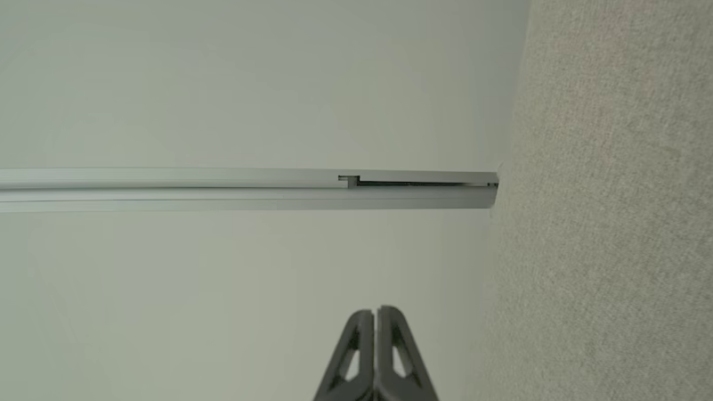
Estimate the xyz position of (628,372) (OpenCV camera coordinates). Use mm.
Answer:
(127, 79, 189)

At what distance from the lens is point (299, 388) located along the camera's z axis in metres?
0.782

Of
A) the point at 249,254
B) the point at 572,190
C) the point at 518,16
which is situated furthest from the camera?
the point at 249,254

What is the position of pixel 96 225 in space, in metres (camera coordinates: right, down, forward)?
(-0.399, 0.039, 0.687)

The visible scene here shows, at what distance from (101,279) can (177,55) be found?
370mm

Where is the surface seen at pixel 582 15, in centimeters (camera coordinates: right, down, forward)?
(14.4, -11.6, 29.6)

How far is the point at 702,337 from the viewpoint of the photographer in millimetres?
153

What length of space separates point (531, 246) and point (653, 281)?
144 mm

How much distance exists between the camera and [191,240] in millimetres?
699

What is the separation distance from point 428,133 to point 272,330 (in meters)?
0.417

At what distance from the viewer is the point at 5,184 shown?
0.663 meters

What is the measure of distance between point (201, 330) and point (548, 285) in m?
0.628

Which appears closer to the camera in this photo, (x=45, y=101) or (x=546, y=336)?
(x=546, y=336)

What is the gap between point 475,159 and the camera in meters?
0.691

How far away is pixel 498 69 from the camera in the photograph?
25.89 inches

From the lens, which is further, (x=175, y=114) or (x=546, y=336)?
(x=175, y=114)

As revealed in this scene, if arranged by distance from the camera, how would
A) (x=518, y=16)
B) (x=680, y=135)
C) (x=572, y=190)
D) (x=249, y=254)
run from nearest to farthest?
(x=680, y=135) < (x=572, y=190) < (x=518, y=16) < (x=249, y=254)

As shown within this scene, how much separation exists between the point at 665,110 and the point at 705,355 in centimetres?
10.6

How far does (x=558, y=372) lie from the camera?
253mm

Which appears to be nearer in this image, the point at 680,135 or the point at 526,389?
the point at 680,135

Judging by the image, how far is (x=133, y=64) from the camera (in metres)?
0.658

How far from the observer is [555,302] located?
10.74 inches

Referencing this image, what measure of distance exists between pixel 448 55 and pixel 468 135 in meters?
0.113
